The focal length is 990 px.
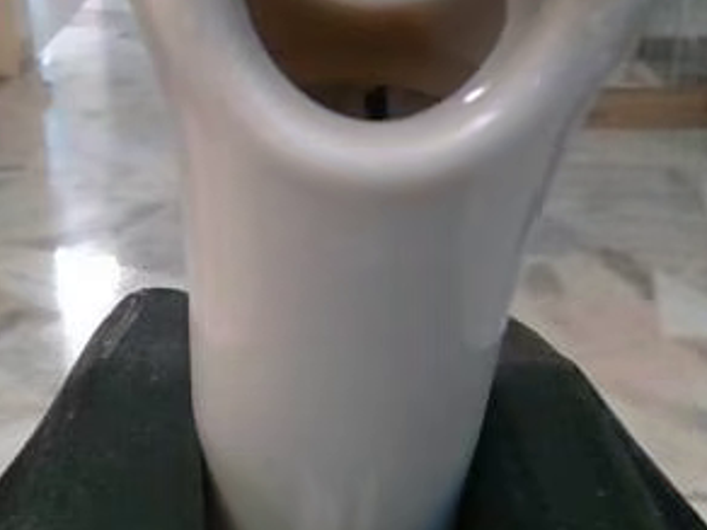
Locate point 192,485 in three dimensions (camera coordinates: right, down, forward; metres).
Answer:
(-0.011, 0.015, 0.066)

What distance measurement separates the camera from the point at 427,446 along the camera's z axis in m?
0.067

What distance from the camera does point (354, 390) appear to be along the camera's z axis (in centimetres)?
6.1

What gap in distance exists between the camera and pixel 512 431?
0.253ft

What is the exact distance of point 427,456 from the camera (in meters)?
0.068

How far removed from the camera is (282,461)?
64mm

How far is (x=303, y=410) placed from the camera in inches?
2.44

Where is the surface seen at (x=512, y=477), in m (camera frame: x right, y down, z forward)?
(0.011, 0.016, 0.074)

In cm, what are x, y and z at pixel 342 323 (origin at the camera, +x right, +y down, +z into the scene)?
(-0.1, 0.3, 5.9)

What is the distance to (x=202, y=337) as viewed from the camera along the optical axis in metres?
0.064

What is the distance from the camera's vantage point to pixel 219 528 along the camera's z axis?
0.229 feet

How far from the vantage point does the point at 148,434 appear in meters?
0.068
